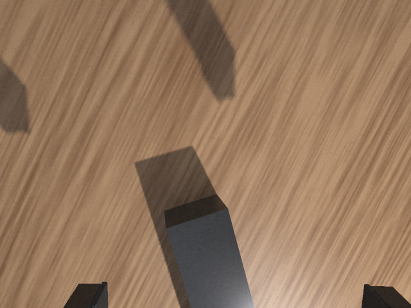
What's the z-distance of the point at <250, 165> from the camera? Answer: 20.8 cm
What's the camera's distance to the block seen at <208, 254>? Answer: 18.0 cm
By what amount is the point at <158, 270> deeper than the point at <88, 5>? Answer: 3.0 cm
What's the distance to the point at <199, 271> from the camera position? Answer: 18.0 cm
